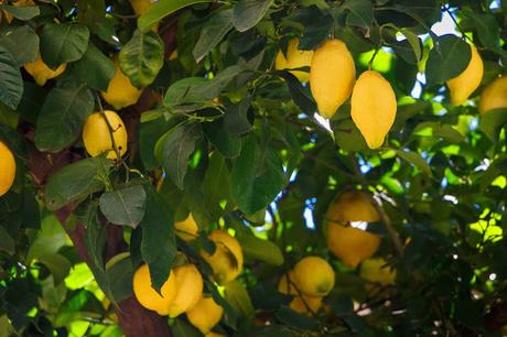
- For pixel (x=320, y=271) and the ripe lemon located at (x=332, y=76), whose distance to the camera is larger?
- Pixel (x=320, y=271).
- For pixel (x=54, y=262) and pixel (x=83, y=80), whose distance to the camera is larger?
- Pixel (x=54, y=262).
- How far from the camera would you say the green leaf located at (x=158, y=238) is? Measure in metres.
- 2.03 m.
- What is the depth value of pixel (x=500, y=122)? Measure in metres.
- 2.22 m.
